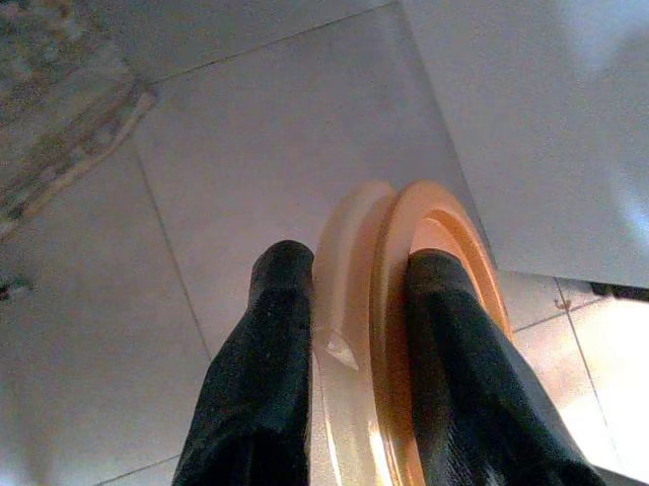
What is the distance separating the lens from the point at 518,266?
2.188ft

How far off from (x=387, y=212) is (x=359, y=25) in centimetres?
62.7

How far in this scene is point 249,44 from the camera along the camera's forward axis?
2.072 feet

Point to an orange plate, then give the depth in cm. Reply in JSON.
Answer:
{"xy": [390, 304], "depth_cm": 8.4}

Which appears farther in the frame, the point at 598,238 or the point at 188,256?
the point at 188,256

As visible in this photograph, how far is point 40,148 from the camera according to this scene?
61.2 cm

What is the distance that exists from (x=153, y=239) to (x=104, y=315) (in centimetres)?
13.5

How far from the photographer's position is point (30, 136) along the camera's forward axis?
61.0cm

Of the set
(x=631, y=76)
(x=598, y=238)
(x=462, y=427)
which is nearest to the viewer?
(x=462, y=427)

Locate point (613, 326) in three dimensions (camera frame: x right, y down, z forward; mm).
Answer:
(472, 140, 681)

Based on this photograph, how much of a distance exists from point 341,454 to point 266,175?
573 millimetres

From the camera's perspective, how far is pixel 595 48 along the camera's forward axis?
0.341m

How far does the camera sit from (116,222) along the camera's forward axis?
62.3cm

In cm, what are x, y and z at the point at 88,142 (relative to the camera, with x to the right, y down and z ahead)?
(-35.6, -14.9, 61.2)

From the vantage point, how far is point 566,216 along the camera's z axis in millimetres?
478

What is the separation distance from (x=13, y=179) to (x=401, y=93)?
595mm

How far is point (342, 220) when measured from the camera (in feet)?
0.312

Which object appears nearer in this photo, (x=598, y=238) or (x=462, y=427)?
(x=462, y=427)
